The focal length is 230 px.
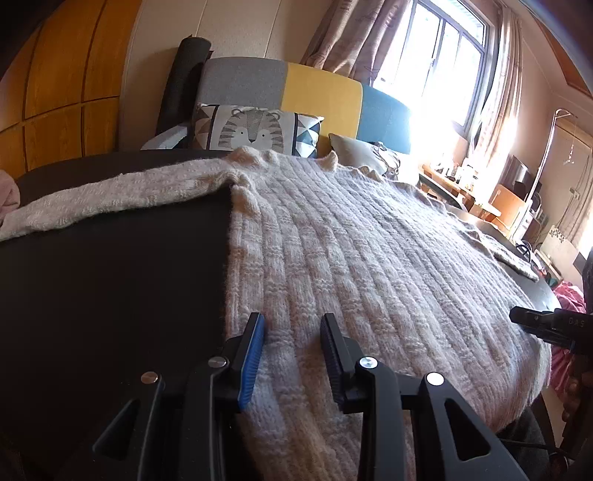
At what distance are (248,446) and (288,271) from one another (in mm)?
113

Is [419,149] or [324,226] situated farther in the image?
[419,149]

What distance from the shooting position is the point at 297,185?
29.5 cm

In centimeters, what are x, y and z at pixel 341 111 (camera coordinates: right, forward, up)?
(23.2, 88.2, 68.3)

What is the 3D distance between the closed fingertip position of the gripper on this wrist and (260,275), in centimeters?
3.8

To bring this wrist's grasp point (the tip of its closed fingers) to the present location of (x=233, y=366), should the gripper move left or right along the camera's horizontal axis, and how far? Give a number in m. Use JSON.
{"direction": "left", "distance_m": 0.021}

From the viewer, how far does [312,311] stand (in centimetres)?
13.1

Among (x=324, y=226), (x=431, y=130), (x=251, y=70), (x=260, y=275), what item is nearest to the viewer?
(x=260, y=275)

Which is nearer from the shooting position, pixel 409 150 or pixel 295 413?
pixel 295 413

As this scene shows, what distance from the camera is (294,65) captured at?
2.522ft

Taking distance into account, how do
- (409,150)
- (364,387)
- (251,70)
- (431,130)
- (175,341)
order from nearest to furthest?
(364,387), (175,341), (251,70), (409,150), (431,130)

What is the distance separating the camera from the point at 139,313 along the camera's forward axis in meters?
0.118

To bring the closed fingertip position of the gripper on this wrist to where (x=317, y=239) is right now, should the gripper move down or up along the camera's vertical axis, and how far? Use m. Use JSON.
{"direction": "up", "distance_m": 0.050}

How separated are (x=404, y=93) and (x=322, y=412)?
5.716 feet

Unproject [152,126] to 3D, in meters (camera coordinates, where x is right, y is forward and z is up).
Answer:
(-0.788, 0.947, 0.746)

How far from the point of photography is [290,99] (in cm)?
81.8

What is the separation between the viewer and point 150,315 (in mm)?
120

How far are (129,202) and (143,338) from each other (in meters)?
0.170

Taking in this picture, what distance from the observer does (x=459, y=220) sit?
421mm

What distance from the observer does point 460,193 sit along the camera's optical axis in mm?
1090

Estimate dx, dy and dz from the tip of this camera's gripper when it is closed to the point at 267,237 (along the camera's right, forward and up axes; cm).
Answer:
(-2.0, 5.5, 5.2)

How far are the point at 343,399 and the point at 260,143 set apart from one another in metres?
0.869

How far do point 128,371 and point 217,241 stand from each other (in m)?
0.129

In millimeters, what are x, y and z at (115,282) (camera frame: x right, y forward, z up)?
(-130, 130, -18)

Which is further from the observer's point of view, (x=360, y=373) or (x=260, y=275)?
(x=260, y=275)

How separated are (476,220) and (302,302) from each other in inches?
31.41

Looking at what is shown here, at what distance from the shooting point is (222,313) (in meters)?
0.134
